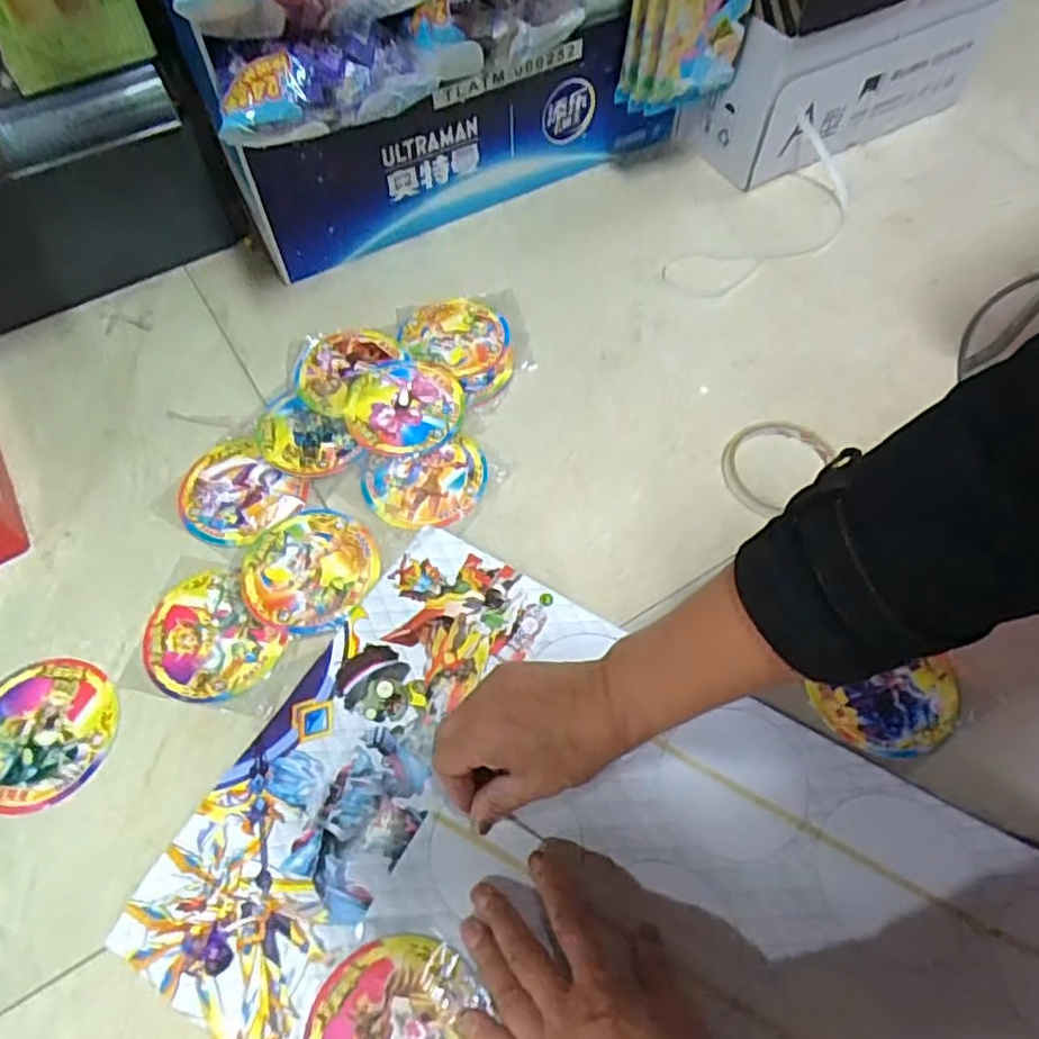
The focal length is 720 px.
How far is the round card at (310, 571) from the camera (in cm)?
51.8
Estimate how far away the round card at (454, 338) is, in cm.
63.3
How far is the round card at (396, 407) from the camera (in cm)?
59.0
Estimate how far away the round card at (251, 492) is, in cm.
55.2
